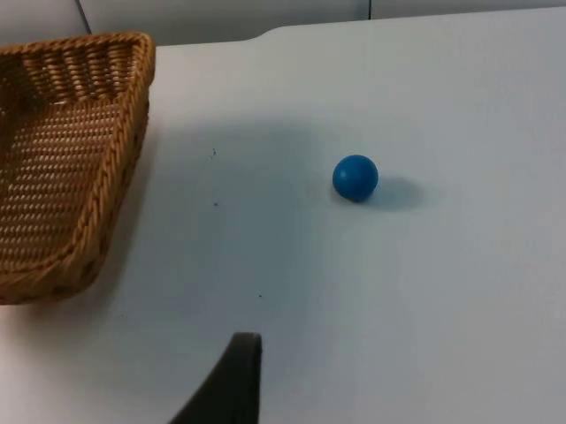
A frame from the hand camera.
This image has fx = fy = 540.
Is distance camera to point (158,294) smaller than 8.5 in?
no
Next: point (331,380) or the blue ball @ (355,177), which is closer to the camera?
That would be point (331,380).
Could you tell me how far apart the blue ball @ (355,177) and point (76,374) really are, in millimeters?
It's about 285 mm.
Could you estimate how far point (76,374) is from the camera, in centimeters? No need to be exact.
42 cm or so.
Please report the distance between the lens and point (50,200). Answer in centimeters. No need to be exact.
Roughly 53 cm from the viewpoint.
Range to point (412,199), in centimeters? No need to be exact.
The depth is 51 cm.
